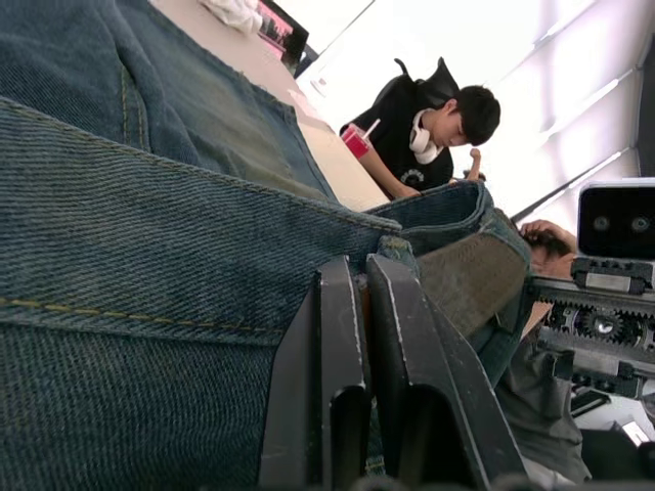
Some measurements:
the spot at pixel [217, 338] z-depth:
9.4 cm
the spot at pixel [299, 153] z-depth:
46.1 cm
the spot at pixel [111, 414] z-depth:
7.7 cm
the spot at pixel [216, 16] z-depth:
55.1 cm
